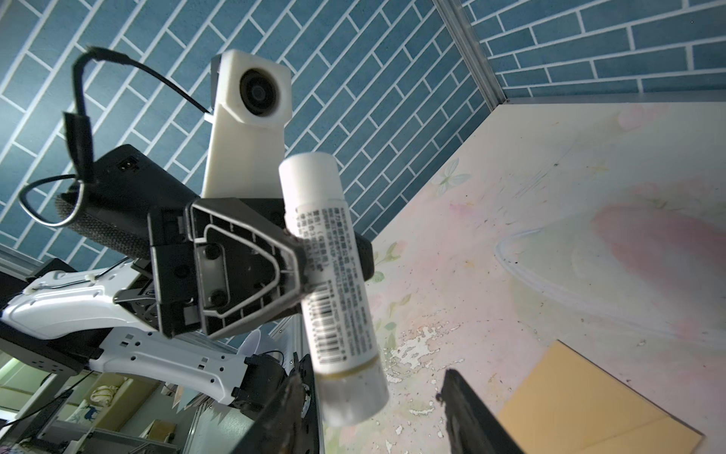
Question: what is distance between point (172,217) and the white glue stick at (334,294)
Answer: 10.7 centimeters

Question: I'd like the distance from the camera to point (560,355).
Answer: 28.0 centimeters

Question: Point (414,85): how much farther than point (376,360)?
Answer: 53.6 centimeters

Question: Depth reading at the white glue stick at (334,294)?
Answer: 8.9 centimeters

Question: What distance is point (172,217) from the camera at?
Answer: 13.5 centimeters

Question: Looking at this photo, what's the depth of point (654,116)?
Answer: 35.7 centimeters

